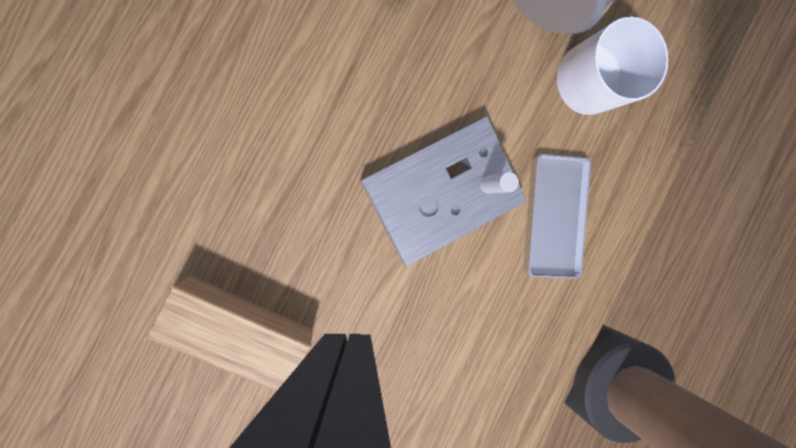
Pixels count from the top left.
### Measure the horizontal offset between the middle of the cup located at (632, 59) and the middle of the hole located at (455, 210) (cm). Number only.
16.8

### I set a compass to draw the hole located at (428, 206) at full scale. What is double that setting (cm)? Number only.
1.6

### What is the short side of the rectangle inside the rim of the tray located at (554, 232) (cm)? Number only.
4.6

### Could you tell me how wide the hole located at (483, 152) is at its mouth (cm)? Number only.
0.8

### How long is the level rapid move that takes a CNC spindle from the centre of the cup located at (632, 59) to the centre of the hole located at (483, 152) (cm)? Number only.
12.3

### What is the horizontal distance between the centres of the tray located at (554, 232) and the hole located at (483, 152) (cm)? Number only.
8.9

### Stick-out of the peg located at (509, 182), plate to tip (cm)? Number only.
3.8

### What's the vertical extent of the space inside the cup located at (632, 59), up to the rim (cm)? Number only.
4.8

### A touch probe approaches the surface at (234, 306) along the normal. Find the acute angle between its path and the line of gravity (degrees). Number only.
89

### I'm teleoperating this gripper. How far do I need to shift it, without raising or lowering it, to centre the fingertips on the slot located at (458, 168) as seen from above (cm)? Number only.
11.3

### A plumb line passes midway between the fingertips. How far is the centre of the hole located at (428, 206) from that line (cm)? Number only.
7.8

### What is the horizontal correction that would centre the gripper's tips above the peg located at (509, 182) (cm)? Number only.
12.9

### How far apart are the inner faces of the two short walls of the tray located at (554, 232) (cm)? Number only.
10.0

